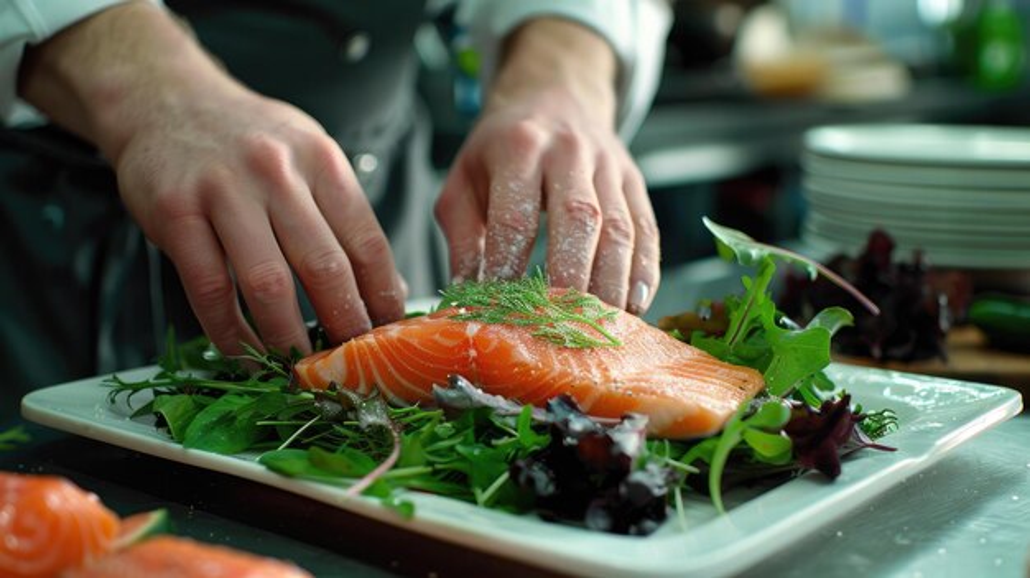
How long is the raw salmon slice @ (542, 371) from one end to the other (cm)? Return JSON.
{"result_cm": 17.2}
Quick one: depth of the raw salmon slice @ (542, 371) (cm)? Return JSON.
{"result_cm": 69.3}
I'm trying to tell which is farther from the camera, the bed of salad greens or the dill sprig. Return JSON.
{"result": "dill sprig"}
The length of the bed of salad greens is what (cm)? Return JSON.
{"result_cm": 26.8}
What size is the dill sprig along its longest edge (cm)? Return JSON.
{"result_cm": 7.1}
